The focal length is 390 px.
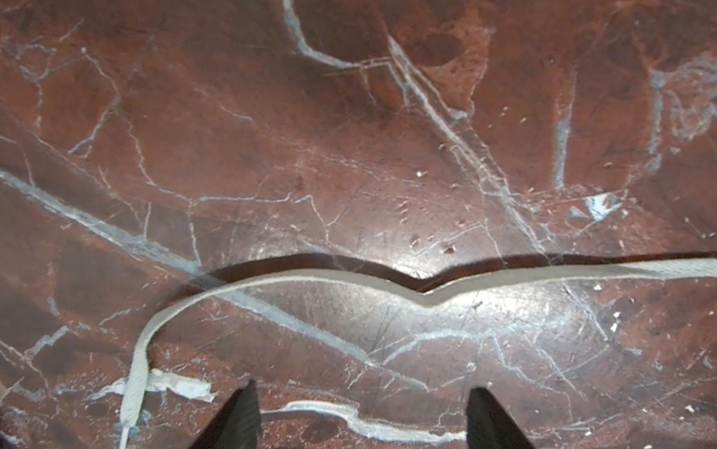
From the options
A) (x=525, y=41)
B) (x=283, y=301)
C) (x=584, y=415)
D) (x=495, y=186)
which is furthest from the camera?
(x=584, y=415)

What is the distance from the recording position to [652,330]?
161mm

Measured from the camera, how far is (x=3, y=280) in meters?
0.15

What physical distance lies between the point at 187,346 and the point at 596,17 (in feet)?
0.61

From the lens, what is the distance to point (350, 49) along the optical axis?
4.61 inches

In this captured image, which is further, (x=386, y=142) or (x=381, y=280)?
(x=381, y=280)

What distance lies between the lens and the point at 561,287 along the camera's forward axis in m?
0.15

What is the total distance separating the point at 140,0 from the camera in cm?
11.2

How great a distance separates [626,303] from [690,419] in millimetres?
73

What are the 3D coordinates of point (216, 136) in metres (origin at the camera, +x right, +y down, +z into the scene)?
(-0.048, -0.028, 0.129)

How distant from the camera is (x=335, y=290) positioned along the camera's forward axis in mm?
154

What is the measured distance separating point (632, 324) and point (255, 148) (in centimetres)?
16.0

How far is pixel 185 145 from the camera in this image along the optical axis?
131 millimetres

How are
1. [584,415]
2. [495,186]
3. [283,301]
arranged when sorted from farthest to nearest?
[584,415] > [283,301] > [495,186]

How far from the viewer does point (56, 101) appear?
0.410ft

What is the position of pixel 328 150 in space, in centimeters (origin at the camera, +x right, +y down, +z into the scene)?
(-1.0, -2.4, 13.1)

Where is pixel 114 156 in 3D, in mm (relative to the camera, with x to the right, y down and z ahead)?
(-84, -22, 133)

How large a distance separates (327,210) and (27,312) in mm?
130

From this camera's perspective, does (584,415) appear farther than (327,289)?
Yes

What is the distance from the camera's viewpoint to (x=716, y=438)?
0.19 metres

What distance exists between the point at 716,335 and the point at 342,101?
17.5 cm

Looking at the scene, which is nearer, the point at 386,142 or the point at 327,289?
the point at 386,142

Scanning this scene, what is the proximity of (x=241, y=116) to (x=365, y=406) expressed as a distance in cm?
12.8
